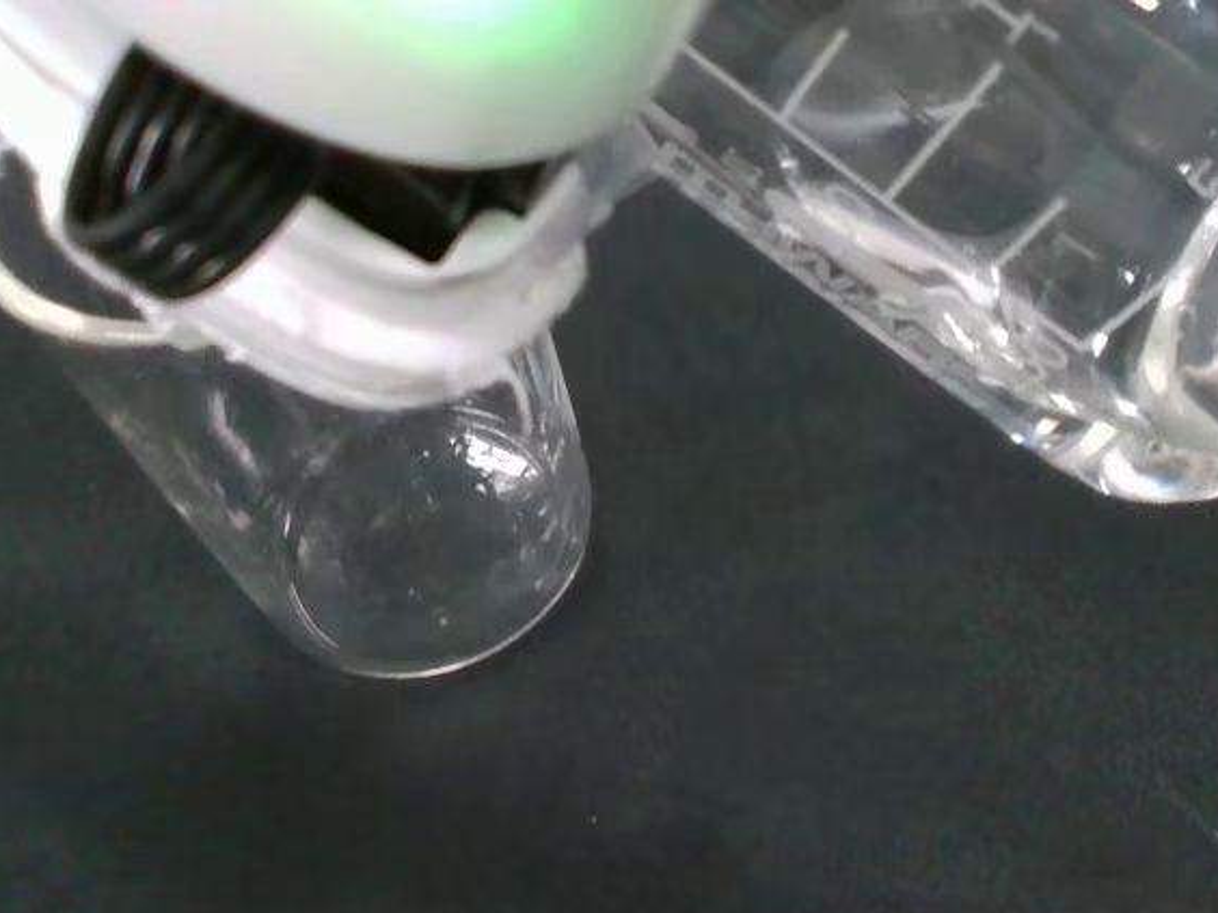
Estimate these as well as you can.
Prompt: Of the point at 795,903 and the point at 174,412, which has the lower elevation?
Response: the point at 795,903

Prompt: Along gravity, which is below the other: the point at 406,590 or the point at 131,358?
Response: the point at 406,590

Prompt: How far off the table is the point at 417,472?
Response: 47 millimetres

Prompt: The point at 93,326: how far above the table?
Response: 91 millimetres

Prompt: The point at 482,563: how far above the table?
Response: 19 millimetres

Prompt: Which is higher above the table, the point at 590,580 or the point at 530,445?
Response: the point at 530,445

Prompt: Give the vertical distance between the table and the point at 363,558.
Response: 31 millimetres

